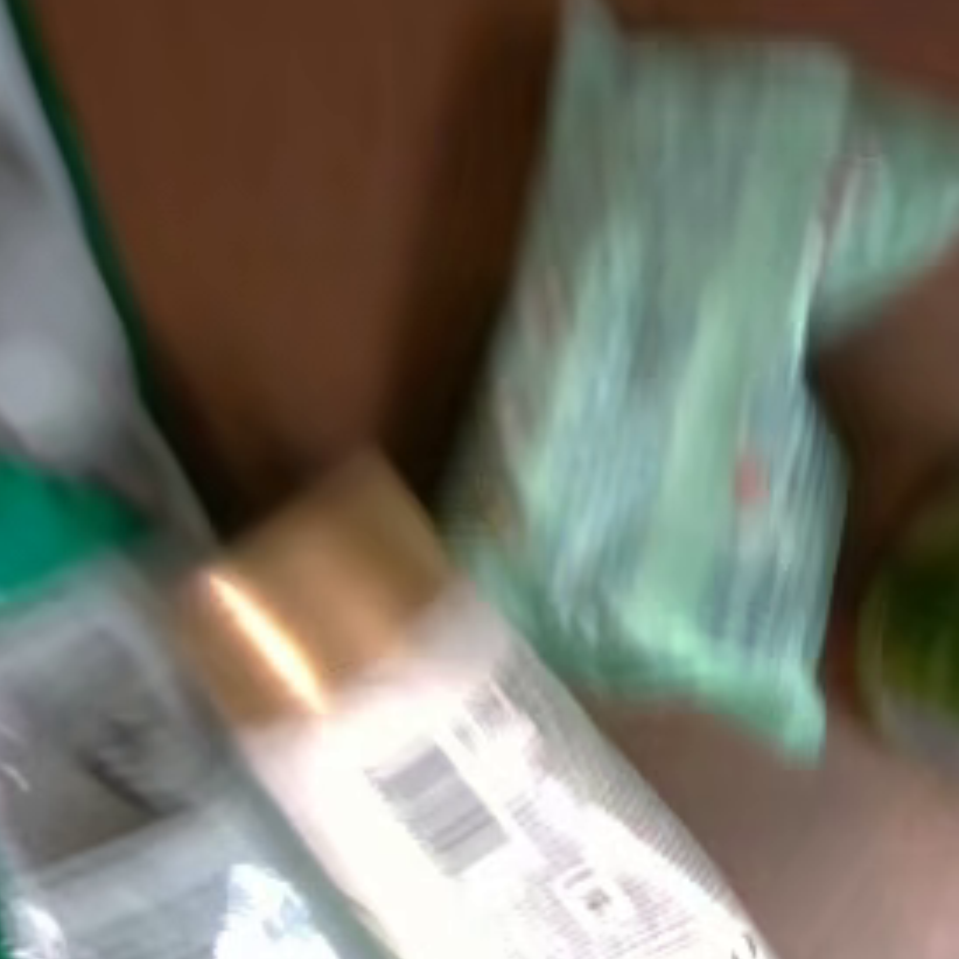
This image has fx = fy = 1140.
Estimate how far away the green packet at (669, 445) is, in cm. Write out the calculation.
Real size ≈ 12.3 cm
Opposite edges: (595, 687), (795, 42)
Apparent size = √((795 - 595)² + (687 - 42)²) = 675 px
Depth = focal length · real size / apparent size = 1140 · 12.3 / 675 = 20.8 cm
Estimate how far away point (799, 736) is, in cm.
21.0
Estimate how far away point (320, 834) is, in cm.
18.3
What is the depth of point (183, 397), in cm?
21.8
